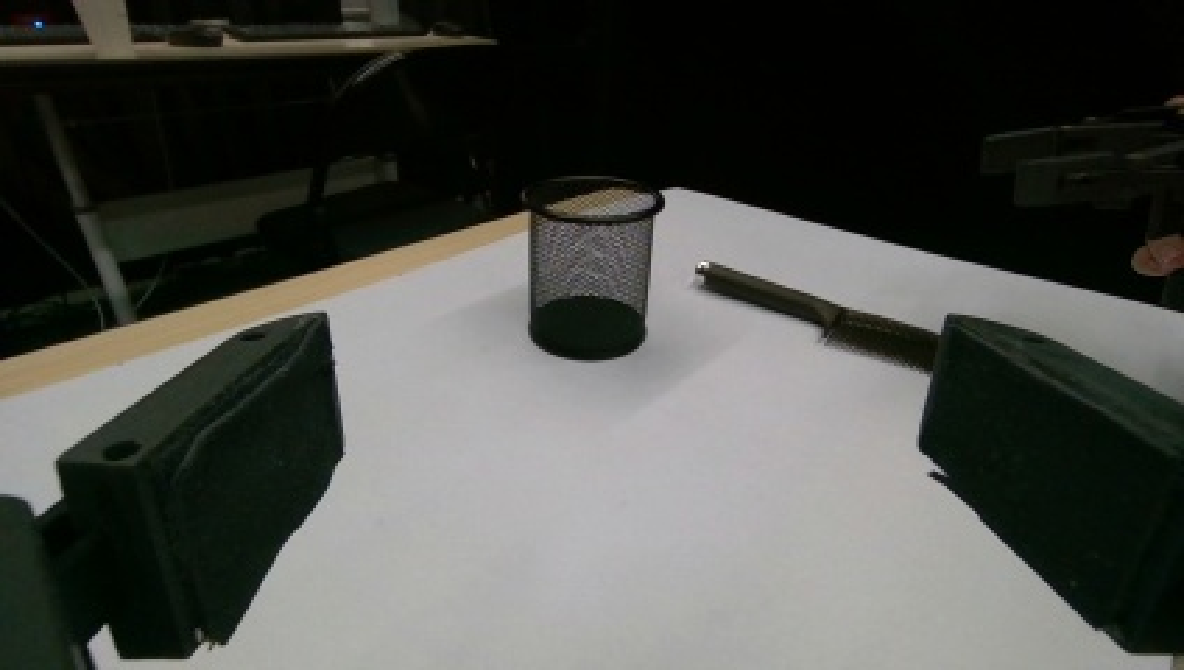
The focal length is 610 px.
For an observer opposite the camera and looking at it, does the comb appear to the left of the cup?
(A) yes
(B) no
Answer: (A) yes
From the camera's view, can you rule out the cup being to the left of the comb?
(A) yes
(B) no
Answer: (B) no
